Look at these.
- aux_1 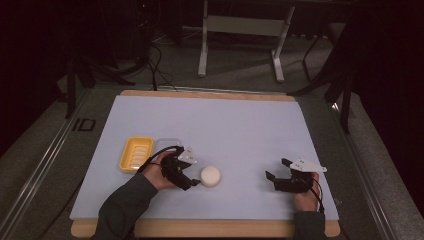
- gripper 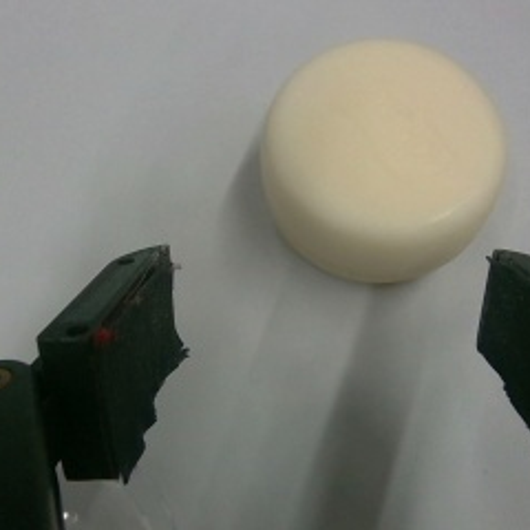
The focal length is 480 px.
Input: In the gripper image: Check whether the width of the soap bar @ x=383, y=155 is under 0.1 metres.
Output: yep
